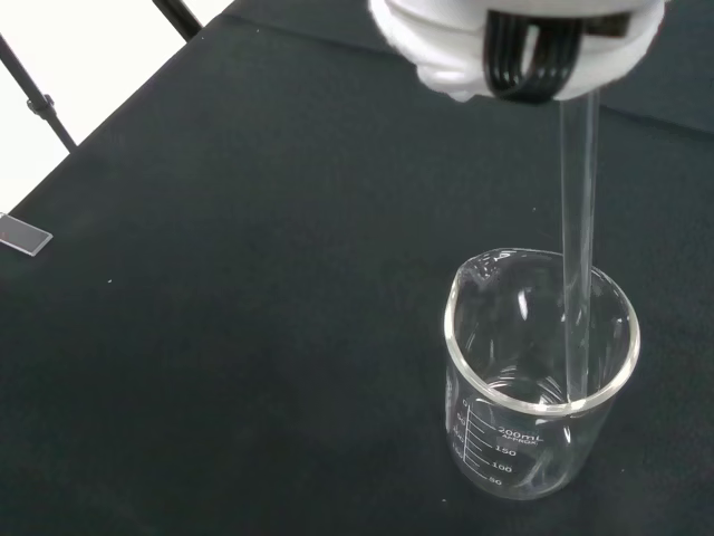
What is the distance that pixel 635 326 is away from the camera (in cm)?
23.9

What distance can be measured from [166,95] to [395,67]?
16.7cm

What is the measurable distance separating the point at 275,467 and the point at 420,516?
0.071m

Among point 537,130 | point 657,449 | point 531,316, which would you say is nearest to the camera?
point 531,316

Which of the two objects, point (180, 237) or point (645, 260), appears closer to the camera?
point (645, 260)

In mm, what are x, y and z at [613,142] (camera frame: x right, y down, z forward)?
(158, -79, 429)

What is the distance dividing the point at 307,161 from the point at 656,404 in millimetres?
250

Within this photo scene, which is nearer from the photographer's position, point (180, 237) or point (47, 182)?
point (180, 237)

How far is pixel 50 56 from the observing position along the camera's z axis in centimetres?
104.9

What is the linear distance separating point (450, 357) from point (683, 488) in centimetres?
13.7

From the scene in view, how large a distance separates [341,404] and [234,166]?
0.616ft

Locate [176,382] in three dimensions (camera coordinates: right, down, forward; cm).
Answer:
(-9.5, 5.9, 35.3)

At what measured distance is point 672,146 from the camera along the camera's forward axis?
0.423 metres

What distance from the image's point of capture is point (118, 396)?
351 mm

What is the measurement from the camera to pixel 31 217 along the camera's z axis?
43.4 centimetres

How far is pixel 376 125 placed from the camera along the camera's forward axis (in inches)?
18.07

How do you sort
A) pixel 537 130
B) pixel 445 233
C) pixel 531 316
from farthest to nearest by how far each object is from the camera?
pixel 537 130 > pixel 445 233 > pixel 531 316

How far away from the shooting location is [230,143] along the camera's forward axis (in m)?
0.460

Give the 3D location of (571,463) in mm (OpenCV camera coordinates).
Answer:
(86, 80, 280)

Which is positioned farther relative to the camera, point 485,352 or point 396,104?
point 396,104

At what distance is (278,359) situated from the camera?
14.03 inches

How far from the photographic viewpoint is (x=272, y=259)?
15.62 inches

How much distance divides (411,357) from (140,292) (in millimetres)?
161
